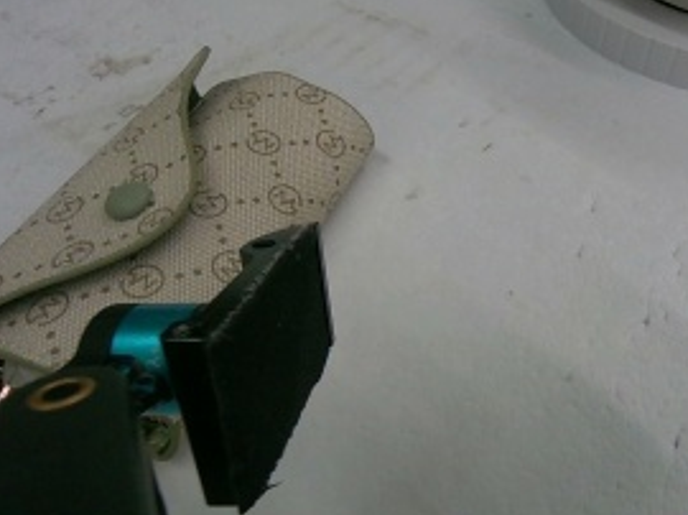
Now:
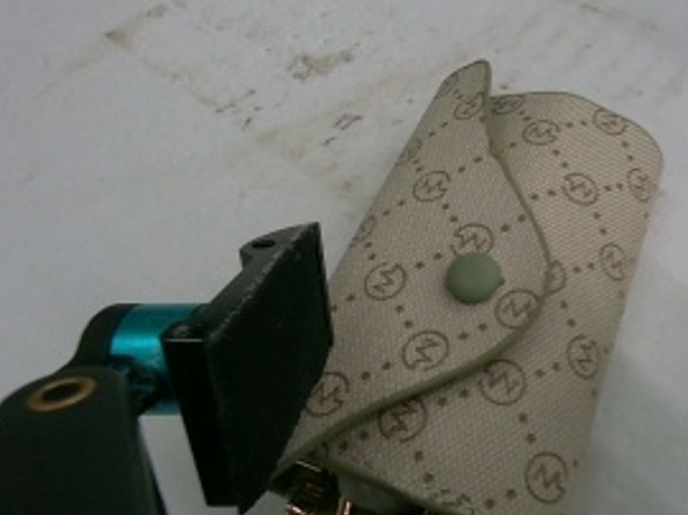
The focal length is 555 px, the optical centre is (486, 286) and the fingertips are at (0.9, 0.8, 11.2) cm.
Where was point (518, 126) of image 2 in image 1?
[231, 98]
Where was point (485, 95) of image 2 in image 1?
[195, 72]
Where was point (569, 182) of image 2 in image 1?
[254, 137]
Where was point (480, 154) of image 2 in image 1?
[170, 113]
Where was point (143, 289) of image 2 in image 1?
out of view
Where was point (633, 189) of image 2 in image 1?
[321, 146]
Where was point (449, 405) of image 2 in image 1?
[89, 298]
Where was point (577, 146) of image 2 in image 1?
[272, 111]
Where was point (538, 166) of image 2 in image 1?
[231, 125]
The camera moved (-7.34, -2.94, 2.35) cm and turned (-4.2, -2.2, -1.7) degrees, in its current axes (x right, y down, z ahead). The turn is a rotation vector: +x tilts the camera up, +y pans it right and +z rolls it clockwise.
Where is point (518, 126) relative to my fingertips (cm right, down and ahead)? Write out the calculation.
Match in image 1: (231, 98)
Lens distortion: small
With the camera's turn undone = (231, 98) rotated by (4.2, 2.2, 1.7) degrees = (256, 48)
Shift in x = 256 - 518 = -262 px
Pixels from centre = 256 - 486 = -230 px
Depth = (focal length * move right - pixels from centre * move ahead) / shift = (555 * (-7.34) - (-230) * 2.35) / (-262) = (-4073.7 - (-540.5)) / (-262) = -3533.2 / (-262) = 13.5 cm
Right of the camera = (x - centre x) * depth / focal length = (518 - 486) * 13.5 / 555 = 0.8 cm
Down from the camera = (y - centre y) * depth / focal length = (126 - 286) * 13.5 / 555 = -3.9 cm
From the fingertips = (right, down, depth) - fingertips = (0.8, -3.9, 13.5) - (0.9, 0.8, 11.2) = (-0.1, -4.7, 2.3) cm
If I closed now, would that point be between the fingertips? no
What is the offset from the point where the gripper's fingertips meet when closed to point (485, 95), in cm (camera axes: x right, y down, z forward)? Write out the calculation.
Match in image 1: (195, 72)
Lens distortion: small
With the camera's turn undone = (195, 72) rotated by (4.2, 2.2, 1.7) degrees = (220, 20)
Shift in x = 220 - 485 = -265 px
Pixels from centre = 220 - 486 = -266 px
Depth = (focal length * move right - pixels from centre * move ahead) / shift = (555 * (-7.34) - (-266) * 2.35) / (-265) = (-4073.7 - (-625.1)) / (-265) = -3448.6 / (-265) = 13.0 cm
Right of the camera = (x - centre x) * depth / focal length = (485 - 486) * 13.0 / 555 = 0.0 cm
Down from the camera = (y - centre y) * depth / focal length = (95 - 286) * 13.0 / 555 = -4.5 cm
From the fingertips = (right, down, depth) - fingertips = (0.0, -4.5, 13.0) - (0.9, 0.8, 11.2) = (-0.9, -5.3, 1.8) cm
If I closed now, would that point be between the fingertips? no
